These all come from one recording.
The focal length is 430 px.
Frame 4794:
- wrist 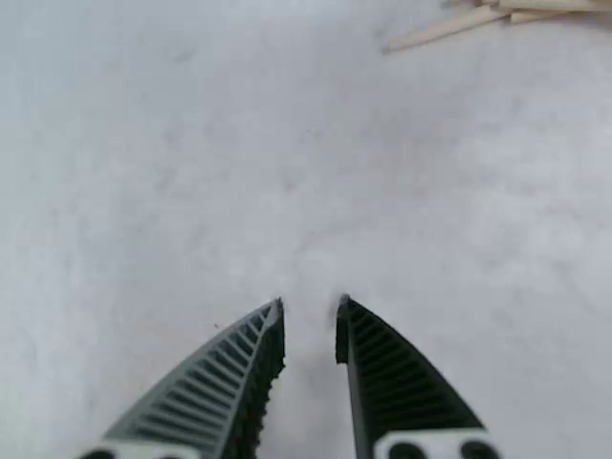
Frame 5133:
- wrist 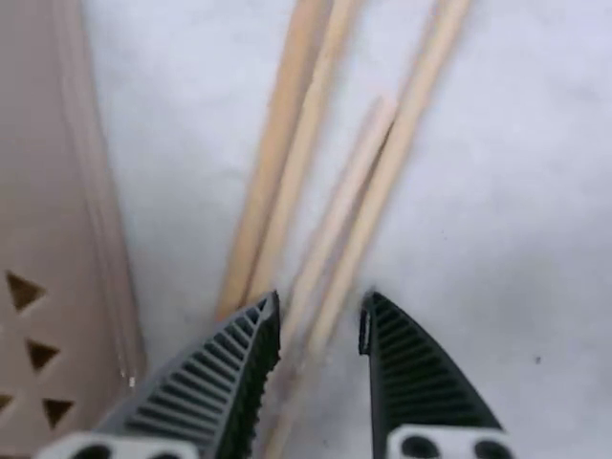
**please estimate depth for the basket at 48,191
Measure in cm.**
about 10.3 centimeters

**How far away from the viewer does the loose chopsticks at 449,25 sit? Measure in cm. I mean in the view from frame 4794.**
about 15.0 centimeters

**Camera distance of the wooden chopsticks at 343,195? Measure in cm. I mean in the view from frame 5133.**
about 11.3 centimeters

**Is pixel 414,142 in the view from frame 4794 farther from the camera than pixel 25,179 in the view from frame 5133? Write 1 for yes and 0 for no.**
1

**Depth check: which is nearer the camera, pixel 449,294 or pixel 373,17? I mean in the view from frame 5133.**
pixel 373,17

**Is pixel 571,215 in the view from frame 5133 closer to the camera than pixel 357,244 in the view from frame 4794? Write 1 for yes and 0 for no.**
1

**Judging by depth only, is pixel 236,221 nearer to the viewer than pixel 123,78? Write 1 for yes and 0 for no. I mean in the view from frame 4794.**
1

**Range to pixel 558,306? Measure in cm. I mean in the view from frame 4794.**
about 12.4 centimeters

